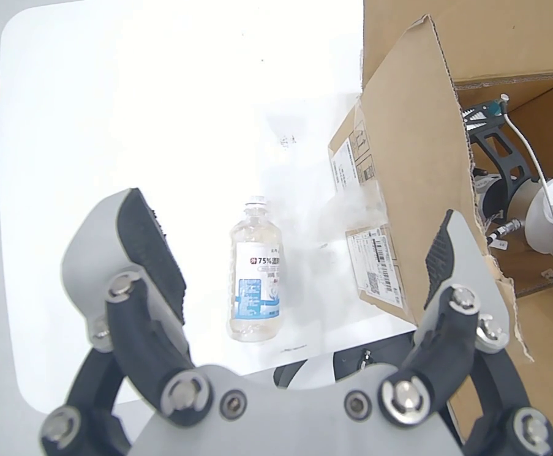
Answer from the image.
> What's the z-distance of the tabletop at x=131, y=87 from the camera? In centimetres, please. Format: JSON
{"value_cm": 43}
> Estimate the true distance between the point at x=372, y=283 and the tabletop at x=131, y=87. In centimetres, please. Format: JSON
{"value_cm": 44}
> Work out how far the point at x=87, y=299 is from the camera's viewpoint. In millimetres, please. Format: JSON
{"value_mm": 90}
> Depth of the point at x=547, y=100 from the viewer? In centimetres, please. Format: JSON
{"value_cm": 35}
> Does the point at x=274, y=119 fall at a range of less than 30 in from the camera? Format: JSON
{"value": true}
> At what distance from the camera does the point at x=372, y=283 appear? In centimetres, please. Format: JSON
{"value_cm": 36}
